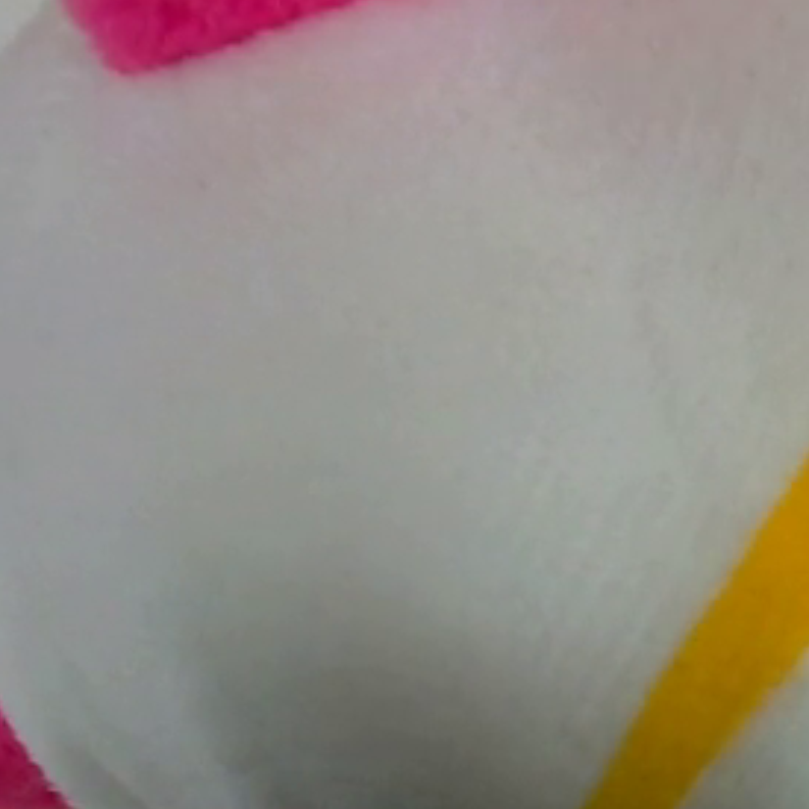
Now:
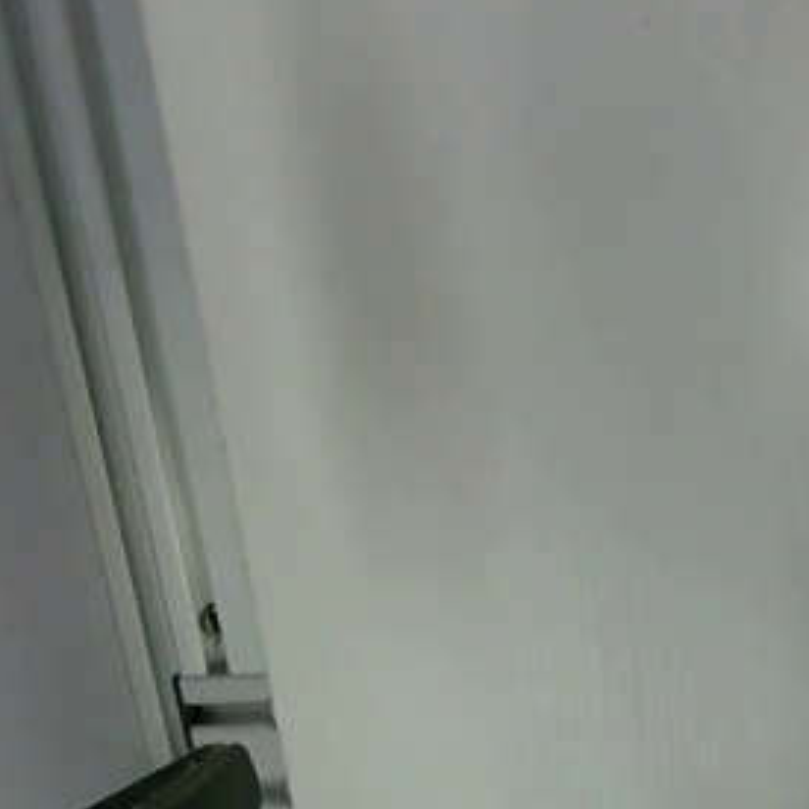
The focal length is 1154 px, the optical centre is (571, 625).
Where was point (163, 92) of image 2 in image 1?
out of view
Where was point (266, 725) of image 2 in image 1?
out of view
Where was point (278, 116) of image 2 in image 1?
out of view
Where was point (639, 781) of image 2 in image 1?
out of view
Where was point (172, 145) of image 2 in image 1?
out of view
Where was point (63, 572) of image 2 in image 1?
out of view
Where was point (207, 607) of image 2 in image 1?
out of view
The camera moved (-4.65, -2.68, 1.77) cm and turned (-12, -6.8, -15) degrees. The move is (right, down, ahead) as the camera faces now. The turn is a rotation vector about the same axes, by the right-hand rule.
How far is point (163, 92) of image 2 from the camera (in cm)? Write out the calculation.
Same point in image 1: out of view, so can't triangulate
Depth by eye ≈ 31.0 cm
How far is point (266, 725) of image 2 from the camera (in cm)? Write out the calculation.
Same point in image 1: out of view, so can't triangulate
Depth by eye ≈ 38.9 cm
